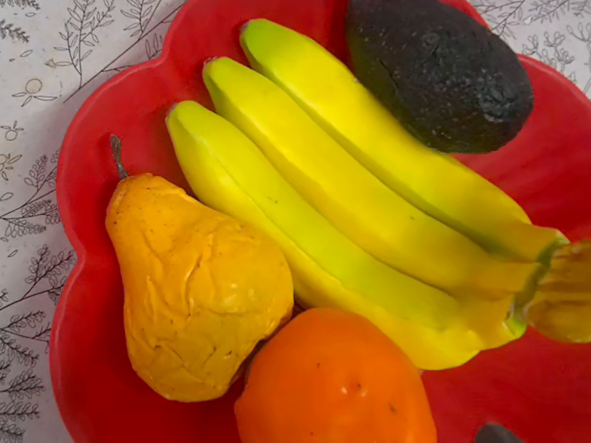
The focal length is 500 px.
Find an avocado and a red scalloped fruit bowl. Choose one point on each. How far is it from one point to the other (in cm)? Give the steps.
Avocado: at (445, 75), depth ≈ 20.5 cm
Red scalloped fruit bowl: at (564, 394), depth ≈ 20.2 cm
Gap in the image plane ≈ 13.0 cm
Depth gap = 20.5 − 20.2 = 0.3 cm
Straight-line distance = √(gap in the image plane² + depth gap²) = √(13.0² + 0.3²) = 13.0 cm
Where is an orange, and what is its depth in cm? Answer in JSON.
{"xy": [331, 406], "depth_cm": 16.5}
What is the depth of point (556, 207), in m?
0.23
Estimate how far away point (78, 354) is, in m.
0.19
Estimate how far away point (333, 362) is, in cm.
17.2
